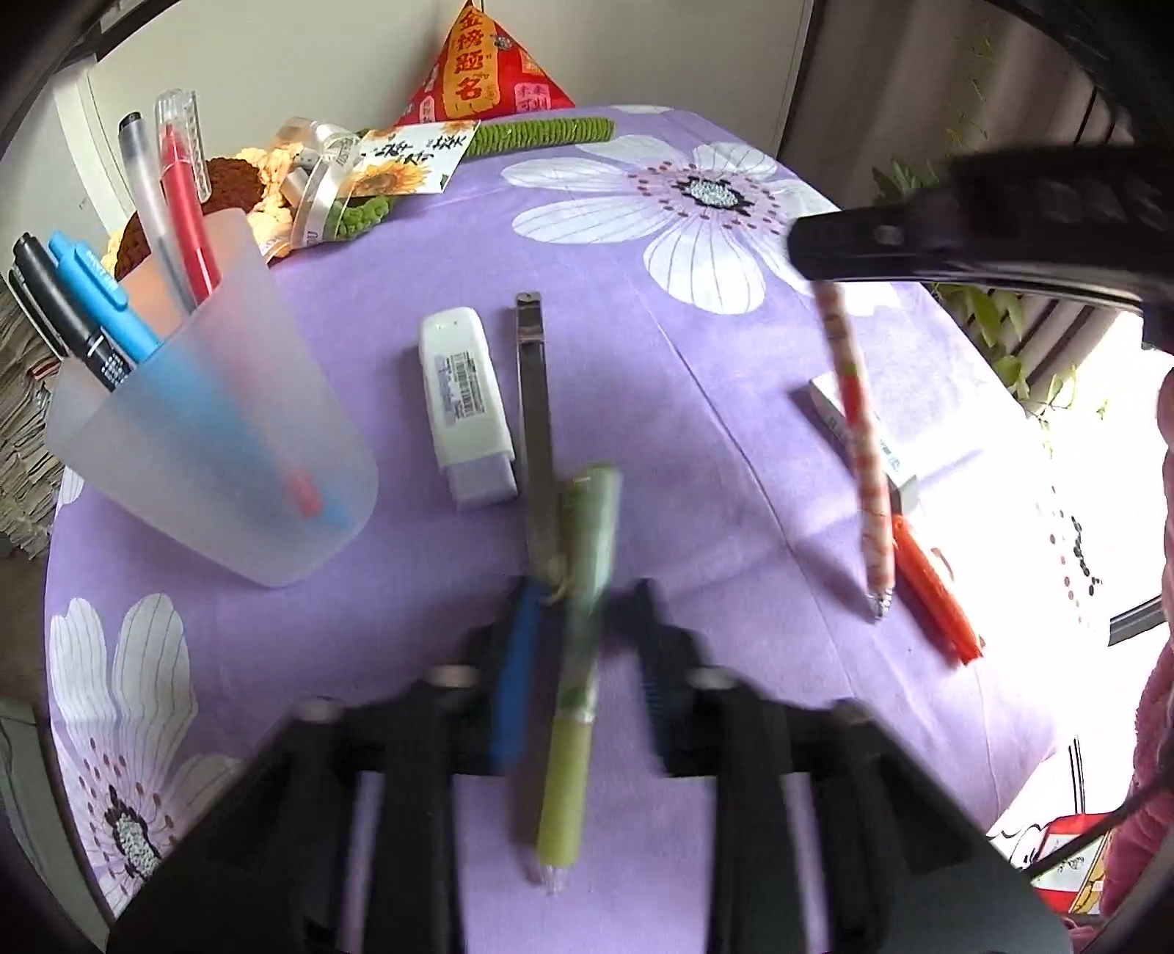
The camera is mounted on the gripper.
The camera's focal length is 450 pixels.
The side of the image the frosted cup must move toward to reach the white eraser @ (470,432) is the right.
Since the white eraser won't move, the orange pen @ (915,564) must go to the left in the image to meet it.
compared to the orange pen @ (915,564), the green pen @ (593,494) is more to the left in this shot.
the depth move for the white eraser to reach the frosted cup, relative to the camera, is closer
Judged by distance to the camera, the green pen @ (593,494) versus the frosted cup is farther.
